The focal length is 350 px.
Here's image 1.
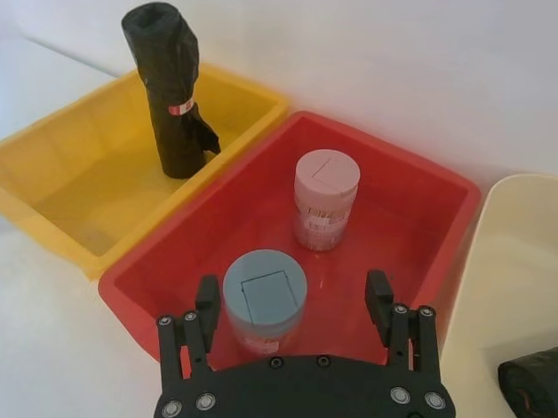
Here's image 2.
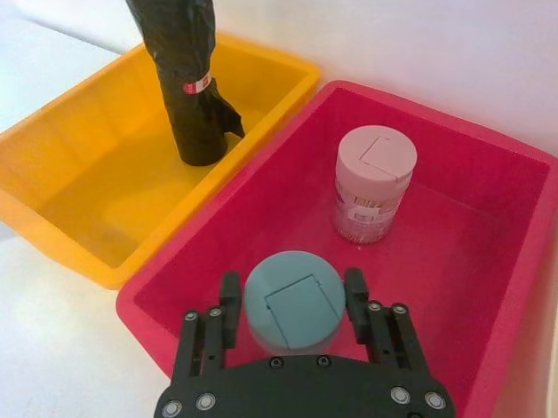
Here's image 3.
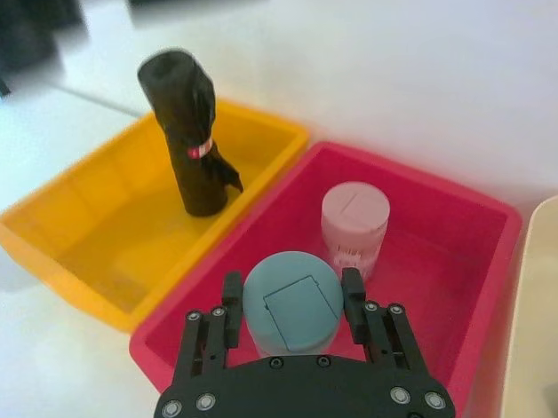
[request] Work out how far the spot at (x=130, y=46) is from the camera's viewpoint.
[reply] Approximately 43.8 centimeters
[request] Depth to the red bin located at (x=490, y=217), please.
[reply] Approximately 27.4 centimeters
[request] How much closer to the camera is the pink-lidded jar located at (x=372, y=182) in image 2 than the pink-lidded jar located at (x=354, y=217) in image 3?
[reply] 4.0 centimeters
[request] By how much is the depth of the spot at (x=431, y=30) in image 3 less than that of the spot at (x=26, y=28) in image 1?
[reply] 32.8 centimeters
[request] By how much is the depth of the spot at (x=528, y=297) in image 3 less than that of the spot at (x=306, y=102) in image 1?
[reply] 8.1 centimeters
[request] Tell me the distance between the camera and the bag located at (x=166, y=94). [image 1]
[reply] Approximately 29.1 centimeters
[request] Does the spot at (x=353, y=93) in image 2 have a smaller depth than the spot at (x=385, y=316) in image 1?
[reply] No
